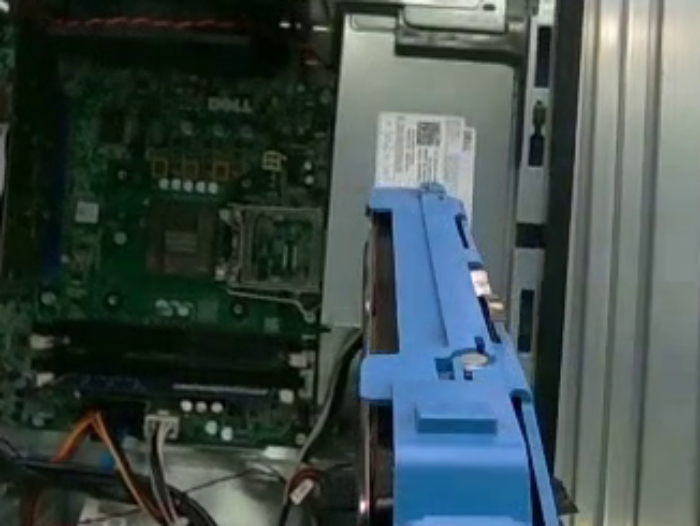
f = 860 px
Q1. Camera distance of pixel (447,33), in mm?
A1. 356

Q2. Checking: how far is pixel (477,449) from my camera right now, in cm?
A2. 12

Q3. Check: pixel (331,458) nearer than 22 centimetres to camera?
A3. no

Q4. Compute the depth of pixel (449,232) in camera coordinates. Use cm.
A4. 20

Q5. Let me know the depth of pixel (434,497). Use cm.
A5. 11

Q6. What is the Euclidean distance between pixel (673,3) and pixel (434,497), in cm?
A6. 48

